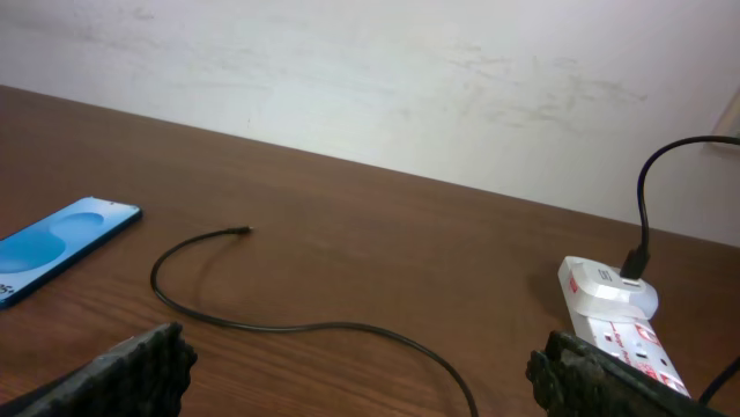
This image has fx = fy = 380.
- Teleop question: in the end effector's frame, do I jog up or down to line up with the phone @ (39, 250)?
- Down
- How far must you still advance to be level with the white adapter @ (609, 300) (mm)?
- Approximately 191 mm
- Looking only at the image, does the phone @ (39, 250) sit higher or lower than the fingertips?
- Higher
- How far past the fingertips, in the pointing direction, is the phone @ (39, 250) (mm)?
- Approximately 219 mm
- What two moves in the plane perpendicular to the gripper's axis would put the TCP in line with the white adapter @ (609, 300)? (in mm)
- Right by 210 mm, then down by 137 mm
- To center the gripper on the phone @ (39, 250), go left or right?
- Left
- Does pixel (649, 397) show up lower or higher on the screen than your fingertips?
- Lower
